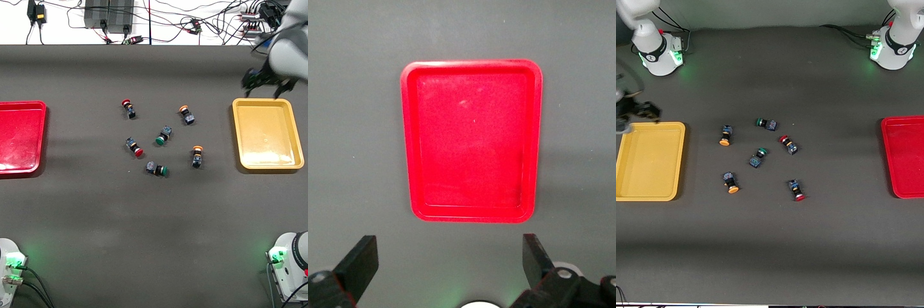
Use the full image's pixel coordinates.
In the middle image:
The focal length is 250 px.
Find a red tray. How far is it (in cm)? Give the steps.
Location: (471, 141)
Endpoints: (471, 61), (471, 221)
Apparent size = 221 − 61 = 160 px
True size ≈ 33.1 cm
Distance from the camera = focal length × true size ÷ apparent size = 250 × 33.1 ÷ 160 = 51.7 cm
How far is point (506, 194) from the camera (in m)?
0.549
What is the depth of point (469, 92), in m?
0.493
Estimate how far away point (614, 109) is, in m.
0.482
